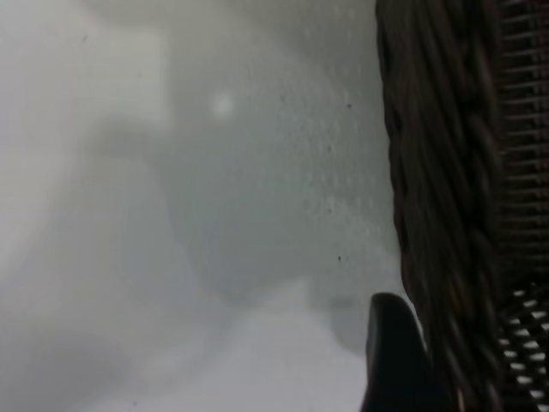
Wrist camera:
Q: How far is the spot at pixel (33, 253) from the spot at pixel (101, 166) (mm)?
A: ~42 mm
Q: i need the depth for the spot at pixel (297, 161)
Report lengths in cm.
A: ~20.6 cm
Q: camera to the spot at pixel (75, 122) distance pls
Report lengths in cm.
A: ~18.7 cm
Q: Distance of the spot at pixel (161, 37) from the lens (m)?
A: ~0.185 m
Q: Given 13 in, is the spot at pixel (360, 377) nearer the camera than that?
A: yes
